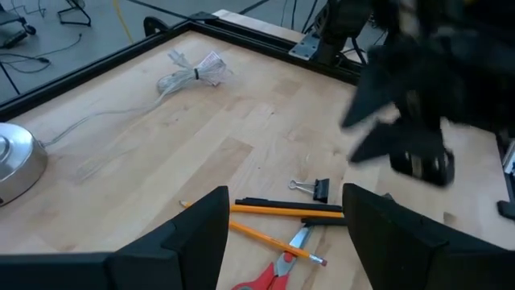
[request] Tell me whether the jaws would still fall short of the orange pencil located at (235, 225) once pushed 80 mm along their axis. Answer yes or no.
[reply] yes
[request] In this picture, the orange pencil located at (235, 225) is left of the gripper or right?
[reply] left
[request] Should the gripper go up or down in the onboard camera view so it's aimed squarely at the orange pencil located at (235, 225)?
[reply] down
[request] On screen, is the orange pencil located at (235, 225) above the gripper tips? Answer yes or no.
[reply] no
